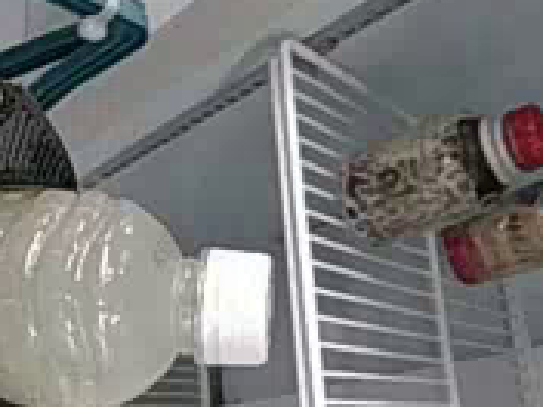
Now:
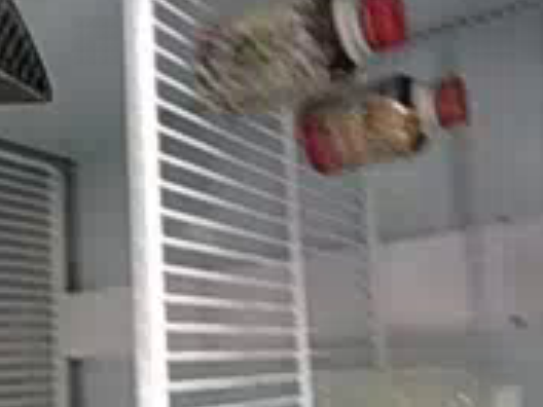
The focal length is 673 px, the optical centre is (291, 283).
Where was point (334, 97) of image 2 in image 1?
[481, 214]
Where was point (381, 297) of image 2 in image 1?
[538, 404]
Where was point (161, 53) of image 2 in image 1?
[311, 191]
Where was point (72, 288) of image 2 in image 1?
[217, 399]
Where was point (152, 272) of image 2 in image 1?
out of view
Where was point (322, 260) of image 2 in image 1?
[471, 370]
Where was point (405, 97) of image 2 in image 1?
out of view
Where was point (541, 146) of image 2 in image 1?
out of view
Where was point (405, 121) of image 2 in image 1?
out of view
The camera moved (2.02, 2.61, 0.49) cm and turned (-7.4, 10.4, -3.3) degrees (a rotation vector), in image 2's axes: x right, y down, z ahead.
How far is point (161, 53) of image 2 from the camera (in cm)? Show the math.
Match in image 1: (311, 191)
Lens distortion: small
With the camera's turn undone = (311, 191) rotated by (7.4, -10.4, 3.3) degrees = (195, 96)
Disparity in y = 96 − 53 = 43 px
Pixels from centre = 96 − 283 = -187 px
Depth = (focal length × move down − pixels from centre × move ahead) ÷ disparity = (673 × 2.61 − (-187) × 0.49) ÷ 43 = (1756.53 − (-91.63)) ÷ 43 = 1848.16 ÷ 43 = 43.0 cm
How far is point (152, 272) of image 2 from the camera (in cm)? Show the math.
Match in image 1: out of view, so can't triangulate
Depth ≈ 37.2 cm
